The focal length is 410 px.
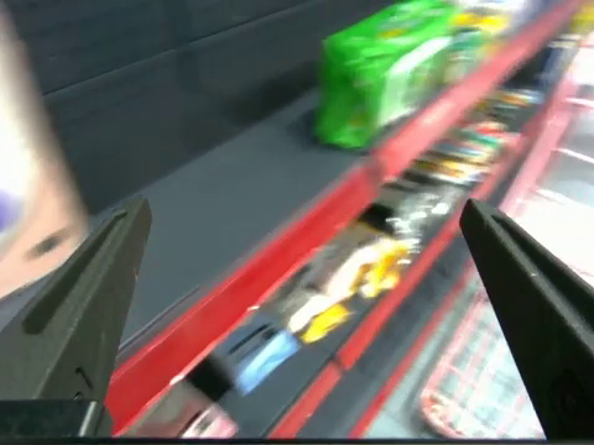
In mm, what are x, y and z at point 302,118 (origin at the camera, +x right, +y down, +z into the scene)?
(6, -128, 504)

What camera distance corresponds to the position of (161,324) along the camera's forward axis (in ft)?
0.968

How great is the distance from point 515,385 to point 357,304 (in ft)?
2.314

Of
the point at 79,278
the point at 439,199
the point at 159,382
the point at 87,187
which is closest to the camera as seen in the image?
the point at 79,278

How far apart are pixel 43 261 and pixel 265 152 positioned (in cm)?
24.0

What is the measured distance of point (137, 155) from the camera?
44.7 centimetres

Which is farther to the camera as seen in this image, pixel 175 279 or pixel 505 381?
pixel 505 381

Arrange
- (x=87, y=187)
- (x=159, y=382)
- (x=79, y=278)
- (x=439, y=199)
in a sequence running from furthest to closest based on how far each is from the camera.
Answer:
1. (x=439, y=199)
2. (x=87, y=187)
3. (x=159, y=382)
4. (x=79, y=278)

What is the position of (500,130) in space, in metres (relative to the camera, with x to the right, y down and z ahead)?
(0.602, -0.273, 1.238)

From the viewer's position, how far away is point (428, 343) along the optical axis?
4.180 feet

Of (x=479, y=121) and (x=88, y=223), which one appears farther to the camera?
(x=479, y=121)

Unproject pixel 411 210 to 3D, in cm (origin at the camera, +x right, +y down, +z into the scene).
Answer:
(25.7, -2.6, 93.5)

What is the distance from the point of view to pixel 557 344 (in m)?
0.085

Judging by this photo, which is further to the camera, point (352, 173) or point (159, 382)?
point (352, 173)

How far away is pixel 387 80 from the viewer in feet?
1.301

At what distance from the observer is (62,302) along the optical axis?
0.085 meters

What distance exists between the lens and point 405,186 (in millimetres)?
982

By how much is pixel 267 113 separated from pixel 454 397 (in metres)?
1.009

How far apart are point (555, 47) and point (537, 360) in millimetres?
1564

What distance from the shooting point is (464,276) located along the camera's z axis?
53.17 inches

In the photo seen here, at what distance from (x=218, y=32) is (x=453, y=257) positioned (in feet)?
3.667

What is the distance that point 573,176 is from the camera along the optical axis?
5.995ft

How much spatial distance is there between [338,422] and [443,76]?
856 millimetres
